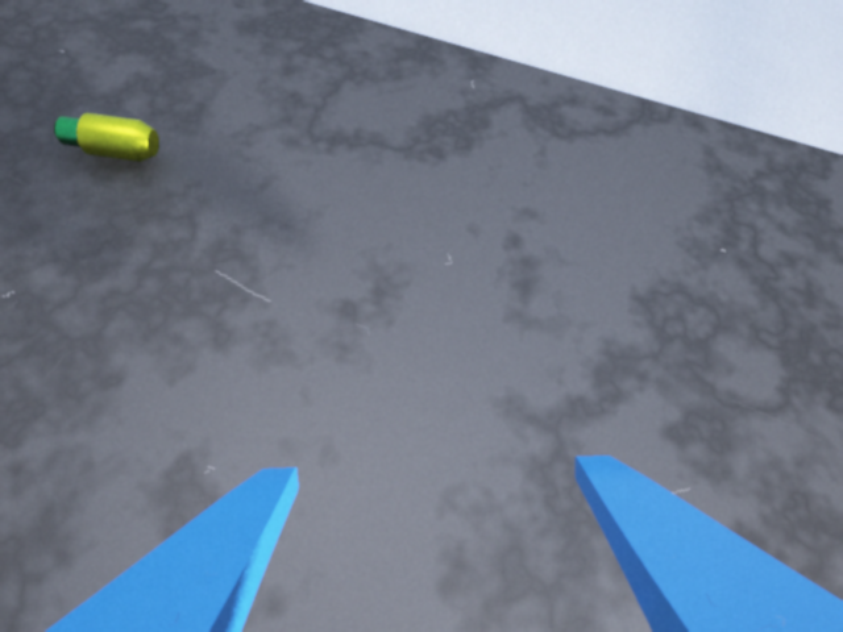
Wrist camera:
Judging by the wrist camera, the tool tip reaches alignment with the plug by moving up.
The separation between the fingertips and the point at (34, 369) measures eighteen centimetres.
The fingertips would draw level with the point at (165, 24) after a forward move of twenty-four centimetres.
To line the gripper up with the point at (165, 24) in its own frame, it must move sixteen centimetres up.
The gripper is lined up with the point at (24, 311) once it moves seventeen centimetres to the left and one centimetre up.
